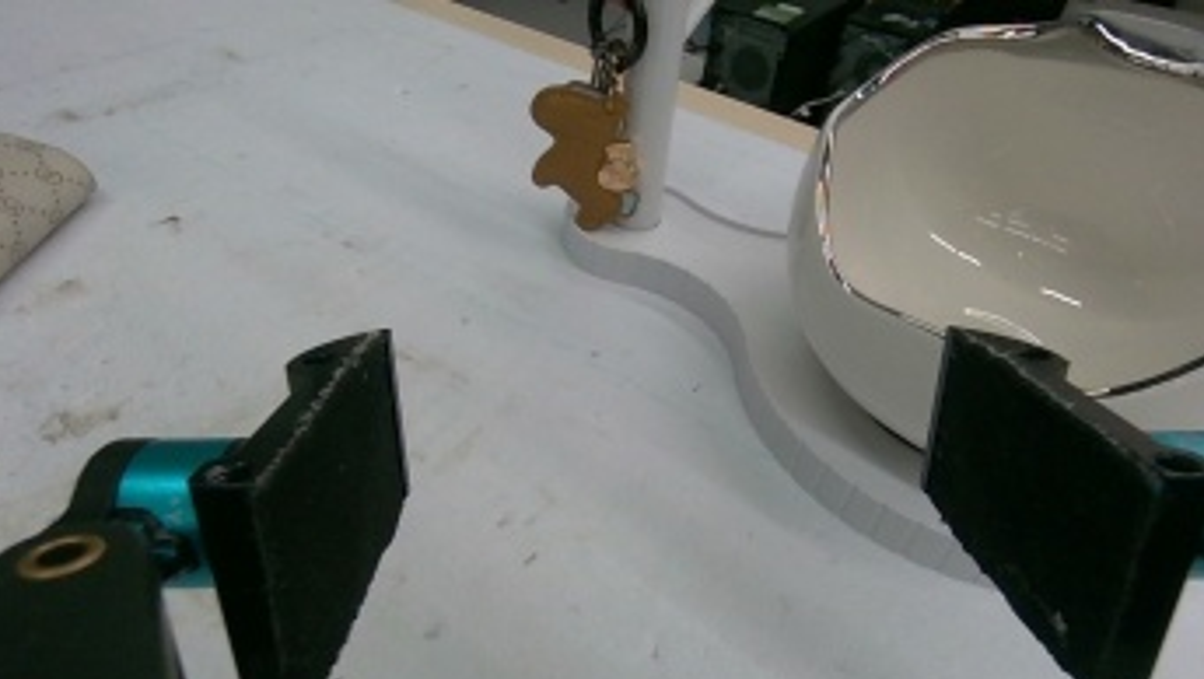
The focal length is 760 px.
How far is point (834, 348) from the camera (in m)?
0.206
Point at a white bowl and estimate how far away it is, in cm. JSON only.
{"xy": [1076, 180], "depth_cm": 23.8}
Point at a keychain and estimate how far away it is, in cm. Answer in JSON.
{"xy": [582, 110], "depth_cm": 26.9}
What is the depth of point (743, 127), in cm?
40.8
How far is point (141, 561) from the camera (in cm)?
6.6
